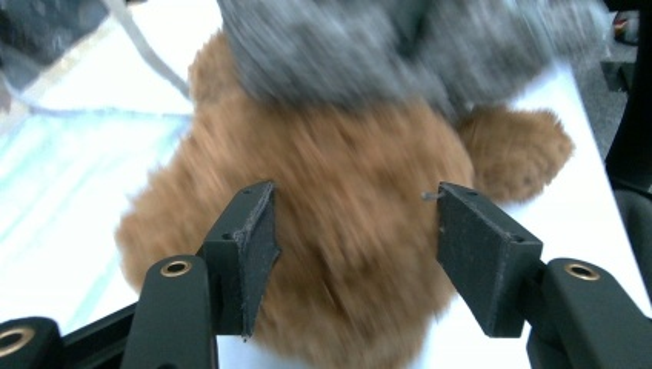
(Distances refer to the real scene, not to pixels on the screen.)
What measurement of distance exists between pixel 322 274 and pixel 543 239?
6.28 inches

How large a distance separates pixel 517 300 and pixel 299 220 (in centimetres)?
5.6

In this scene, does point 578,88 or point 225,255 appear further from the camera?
point 578,88

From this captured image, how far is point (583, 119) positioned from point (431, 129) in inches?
7.59

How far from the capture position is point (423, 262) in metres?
0.099

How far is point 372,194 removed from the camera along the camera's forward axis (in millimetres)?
111

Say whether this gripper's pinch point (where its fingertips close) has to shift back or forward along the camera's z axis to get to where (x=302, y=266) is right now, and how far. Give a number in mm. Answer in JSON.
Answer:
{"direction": "back", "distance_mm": 18}

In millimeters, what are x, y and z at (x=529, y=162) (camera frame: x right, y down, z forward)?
(104, -12, 170)

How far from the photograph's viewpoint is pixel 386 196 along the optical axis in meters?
0.112

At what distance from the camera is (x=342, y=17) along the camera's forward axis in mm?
107

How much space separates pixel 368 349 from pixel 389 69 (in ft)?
0.291

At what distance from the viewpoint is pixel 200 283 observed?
0.060 m

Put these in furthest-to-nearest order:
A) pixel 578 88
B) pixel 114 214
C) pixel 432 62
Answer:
pixel 578 88 > pixel 114 214 > pixel 432 62

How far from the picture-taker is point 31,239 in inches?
9.42

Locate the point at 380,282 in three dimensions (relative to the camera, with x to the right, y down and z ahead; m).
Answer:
(0.017, 0.030, 0.103)

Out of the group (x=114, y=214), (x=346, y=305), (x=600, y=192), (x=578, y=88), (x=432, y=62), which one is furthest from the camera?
(x=578, y=88)

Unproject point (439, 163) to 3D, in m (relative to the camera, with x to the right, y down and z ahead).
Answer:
(0.037, -0.007, 0.110)

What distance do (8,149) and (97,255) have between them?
6.97 inches

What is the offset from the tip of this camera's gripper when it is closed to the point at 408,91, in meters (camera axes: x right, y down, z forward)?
(0.020, -0.040, 0.005)

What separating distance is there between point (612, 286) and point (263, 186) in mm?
78

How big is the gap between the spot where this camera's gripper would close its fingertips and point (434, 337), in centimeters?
9.9

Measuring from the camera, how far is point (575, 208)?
200 mm

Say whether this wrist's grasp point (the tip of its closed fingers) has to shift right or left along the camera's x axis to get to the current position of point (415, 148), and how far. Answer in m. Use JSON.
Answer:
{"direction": "right", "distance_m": 0.019}

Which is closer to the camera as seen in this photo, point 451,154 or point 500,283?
point 500,283

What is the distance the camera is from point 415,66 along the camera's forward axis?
119 mm

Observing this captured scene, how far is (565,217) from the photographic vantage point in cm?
19.7

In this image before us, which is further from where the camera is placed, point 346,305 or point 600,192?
point 600,192
